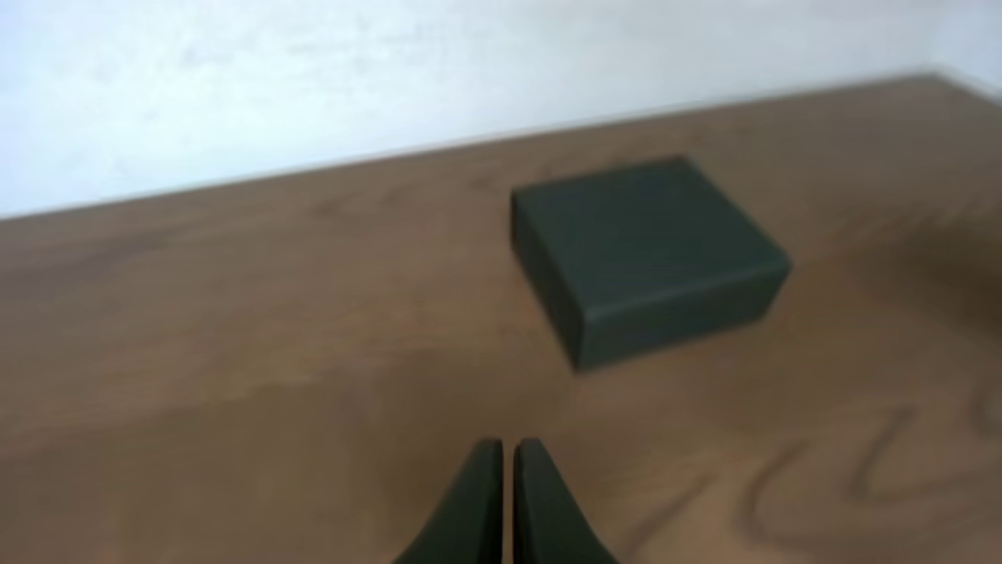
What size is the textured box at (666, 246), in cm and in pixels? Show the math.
True size ~ 21.0 cm
Edge pixels: (533, 285), (750, 222)
Size in pixels = sqrt((750 - 533)**2 + (285 - 222)**2) = 226 px
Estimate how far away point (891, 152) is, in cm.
71.2
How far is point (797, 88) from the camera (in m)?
0.873
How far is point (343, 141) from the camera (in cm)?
70.7
